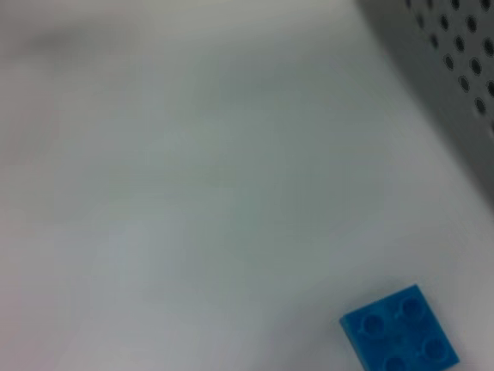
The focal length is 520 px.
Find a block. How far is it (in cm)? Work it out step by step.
Pixel: (399, 340)
Edge pixels: (359, 360), (438, 321)
Span in pixels = sqrt((438 - 359)^2 + (360 - 321)^2) = 88 px
Physical span: about 3.3 cm
Distance = focal length * physical span / span in pixels = 520 * 3.3 / 88 = 19.5 cm
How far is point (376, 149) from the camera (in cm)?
23.1
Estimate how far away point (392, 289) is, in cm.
21.0
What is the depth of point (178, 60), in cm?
25.0
